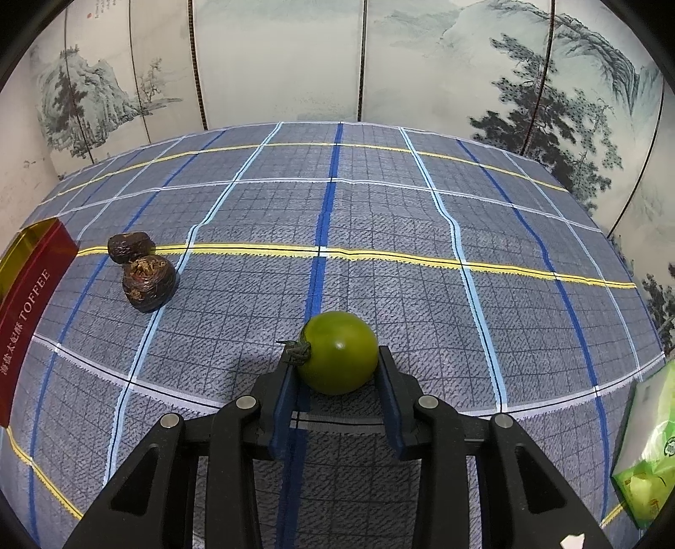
Q: Seen from the camera, does reaching the green tomato at (338, 361) from its right put the hand between the dark wrinkled brown fruit at (148, 281) and the green tomato at (338, 361)?
1) no
2) yes
A: 1
Q: Starting at the green tomato at (338, 361) in the picture, which horizontal direction leads toward the dark wrinkled brown fruit at (148, 281), right or left?
1) right
2) left
A: 2
